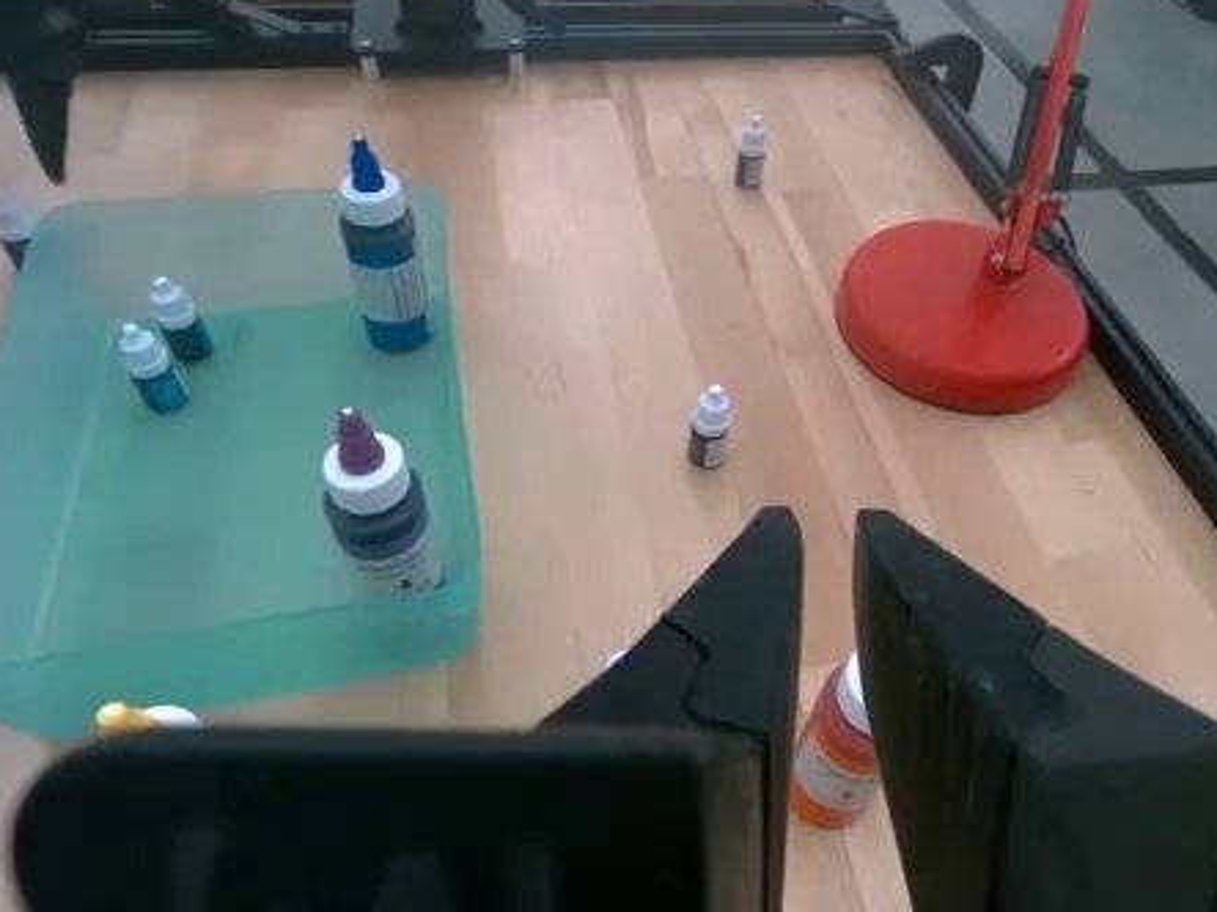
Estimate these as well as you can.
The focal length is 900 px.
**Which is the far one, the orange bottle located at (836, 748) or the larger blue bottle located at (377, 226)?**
The larger blue bottle.

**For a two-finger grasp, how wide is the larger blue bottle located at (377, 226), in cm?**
Approximately 3.2 centimetres.

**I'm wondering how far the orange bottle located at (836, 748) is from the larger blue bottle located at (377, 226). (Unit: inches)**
approx 12.1 inches

